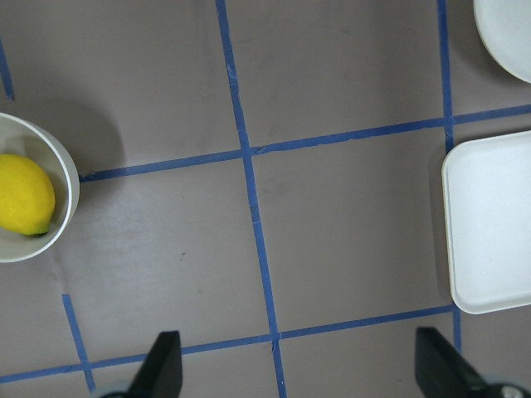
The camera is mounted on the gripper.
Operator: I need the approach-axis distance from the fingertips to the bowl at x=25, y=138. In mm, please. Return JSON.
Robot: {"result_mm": 282}
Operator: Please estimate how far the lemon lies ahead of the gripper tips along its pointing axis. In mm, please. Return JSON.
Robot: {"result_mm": 239}
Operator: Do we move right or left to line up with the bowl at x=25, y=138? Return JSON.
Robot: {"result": "left"}
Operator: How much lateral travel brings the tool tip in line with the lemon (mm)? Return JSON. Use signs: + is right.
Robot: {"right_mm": -262}
